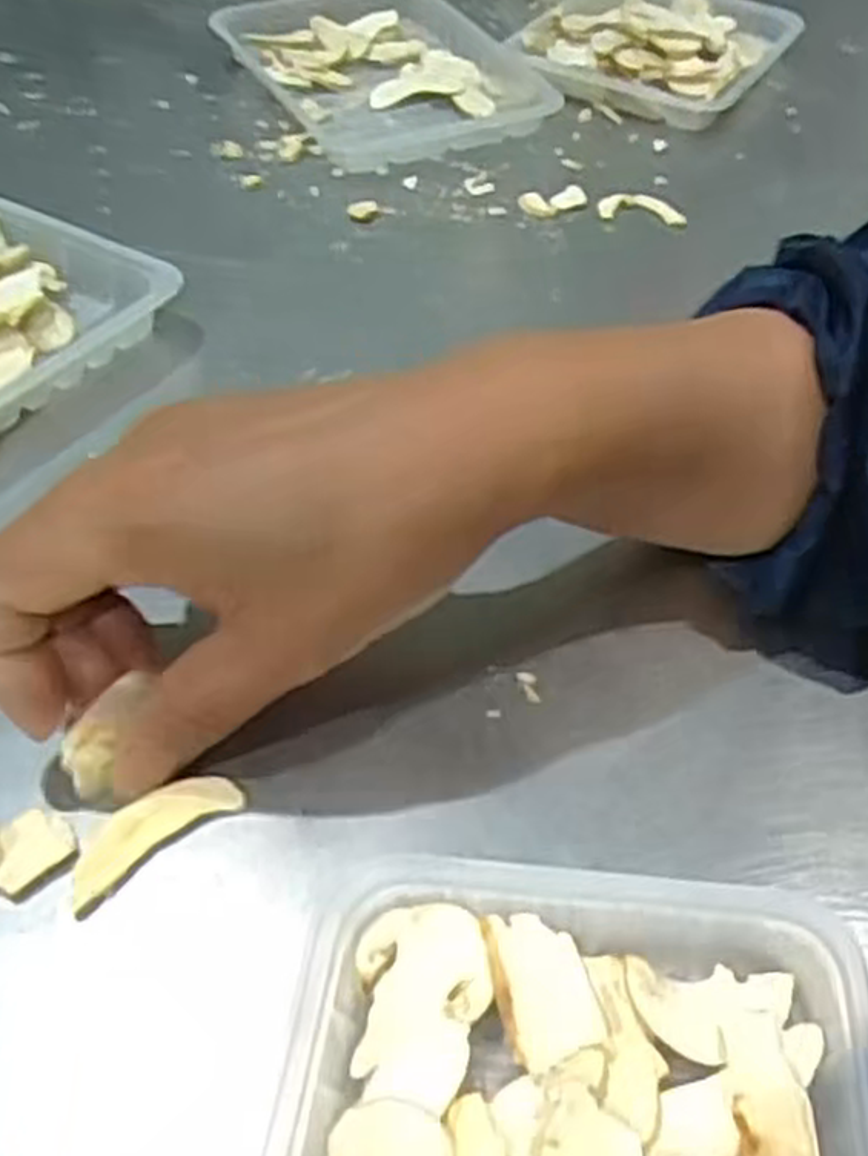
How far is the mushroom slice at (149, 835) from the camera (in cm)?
28.0
